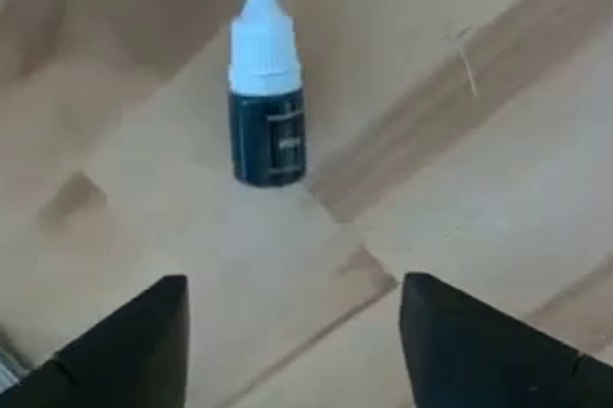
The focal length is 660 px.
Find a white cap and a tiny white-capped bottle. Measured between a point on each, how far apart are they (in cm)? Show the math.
White cap: at (262, 57), depth ≈ 15.2 cm
Tiny white-capped bottle: at (266, 99), depth ≈ 15.4 cm
Difference in the image plane ≈ 0.9 cm
Depth difference = 15.4 - 15.2 = 0.2 cm
Straight-line distance = √(difference in the image plane² + depth difference²) = √(0.9² + 0.2²) = 0.9 cm
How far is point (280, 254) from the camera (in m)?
0.190
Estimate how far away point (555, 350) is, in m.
0.078
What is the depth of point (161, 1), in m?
0.164
